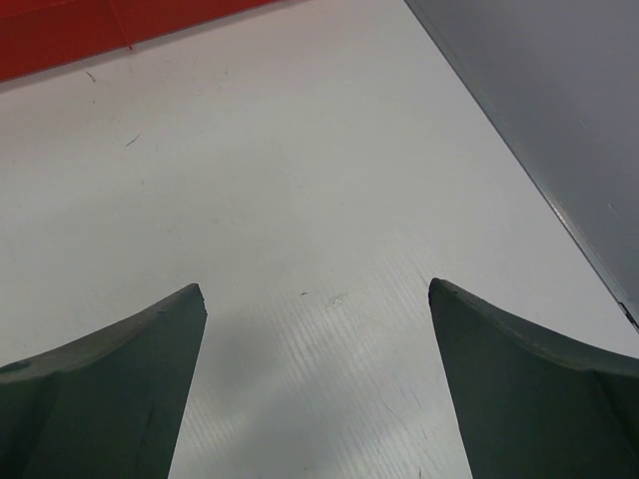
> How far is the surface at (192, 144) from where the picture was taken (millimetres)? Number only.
299
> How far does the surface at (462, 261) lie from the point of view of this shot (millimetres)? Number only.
298
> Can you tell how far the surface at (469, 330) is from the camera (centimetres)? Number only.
11.1
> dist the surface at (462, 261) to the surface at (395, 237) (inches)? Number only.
2.2
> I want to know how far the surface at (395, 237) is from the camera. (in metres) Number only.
0.298
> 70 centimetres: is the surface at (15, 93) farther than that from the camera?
nope
